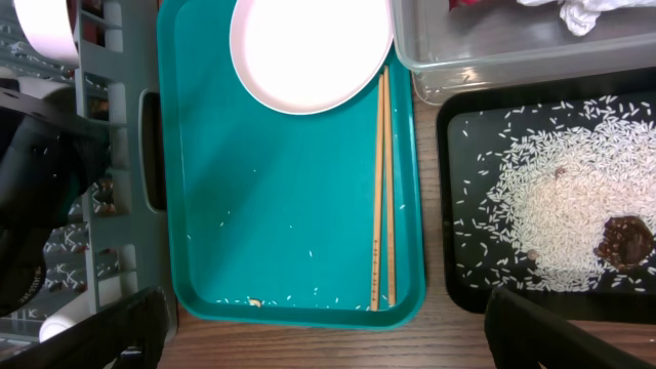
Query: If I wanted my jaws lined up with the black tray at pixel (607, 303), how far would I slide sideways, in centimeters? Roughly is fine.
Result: 23 centimeters right.
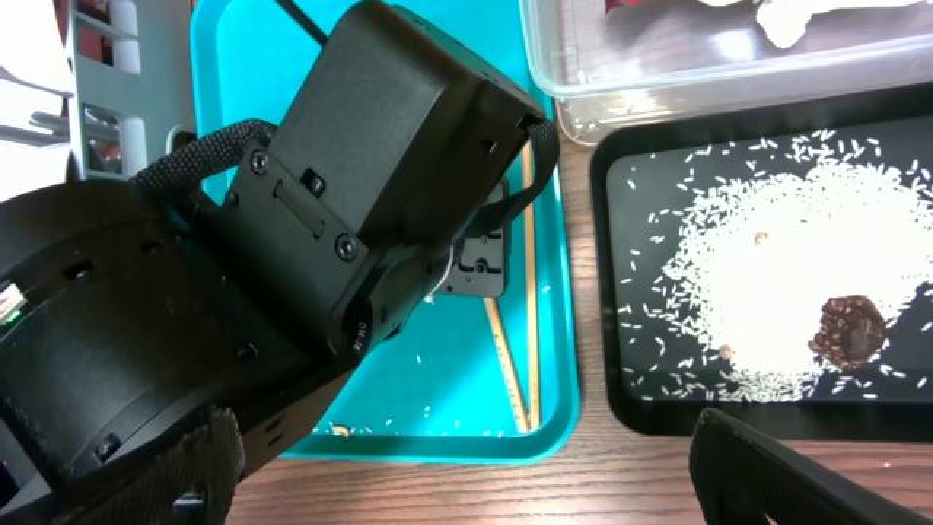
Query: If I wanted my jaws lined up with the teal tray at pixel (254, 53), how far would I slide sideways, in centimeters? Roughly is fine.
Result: 18 centimeters left.
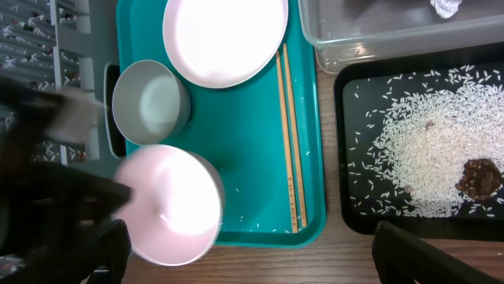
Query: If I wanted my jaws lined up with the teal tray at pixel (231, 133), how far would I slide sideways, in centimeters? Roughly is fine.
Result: 3 centimeters left.
